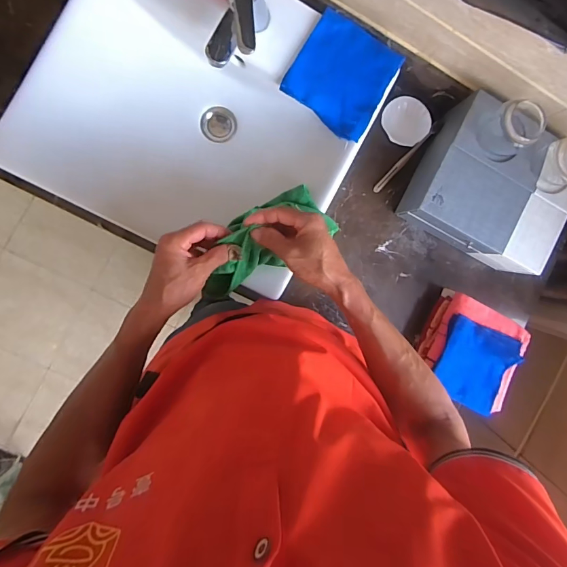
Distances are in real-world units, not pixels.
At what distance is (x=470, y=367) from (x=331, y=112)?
50.5 cm

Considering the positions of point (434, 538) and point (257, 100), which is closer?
point (434, 538)

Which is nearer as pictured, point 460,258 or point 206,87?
point 206,87

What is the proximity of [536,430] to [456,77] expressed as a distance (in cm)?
83.3

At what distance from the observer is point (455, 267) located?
0.741 meters

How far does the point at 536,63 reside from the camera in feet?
1.577

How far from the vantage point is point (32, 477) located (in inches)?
16.86

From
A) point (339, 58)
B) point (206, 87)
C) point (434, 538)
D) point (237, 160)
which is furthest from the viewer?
point (237, 160)

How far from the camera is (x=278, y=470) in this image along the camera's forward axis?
27.9 centimetres

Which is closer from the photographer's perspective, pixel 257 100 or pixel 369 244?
pixel 257 100

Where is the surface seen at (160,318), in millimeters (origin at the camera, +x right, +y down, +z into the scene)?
(-136, 37, 474)

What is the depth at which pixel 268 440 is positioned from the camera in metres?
0.304

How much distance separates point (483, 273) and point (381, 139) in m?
0.344

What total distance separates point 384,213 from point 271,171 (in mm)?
232

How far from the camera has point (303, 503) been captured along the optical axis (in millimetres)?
256

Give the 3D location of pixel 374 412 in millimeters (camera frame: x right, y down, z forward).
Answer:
(101, 137, 420)

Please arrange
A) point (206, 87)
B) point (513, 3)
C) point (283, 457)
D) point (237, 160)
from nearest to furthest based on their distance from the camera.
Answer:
point (283, 457) < point (513, 3) < point (206, 87) < point (237, 160)

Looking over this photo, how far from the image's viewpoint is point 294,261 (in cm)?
45.8

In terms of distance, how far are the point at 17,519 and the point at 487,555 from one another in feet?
1.324

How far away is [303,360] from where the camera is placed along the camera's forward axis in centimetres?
40.2

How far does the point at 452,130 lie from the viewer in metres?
0.609

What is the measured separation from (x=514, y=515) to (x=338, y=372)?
0.642 ft

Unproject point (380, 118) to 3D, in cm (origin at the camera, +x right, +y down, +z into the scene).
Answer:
(18.7, -31.4, 68.8)
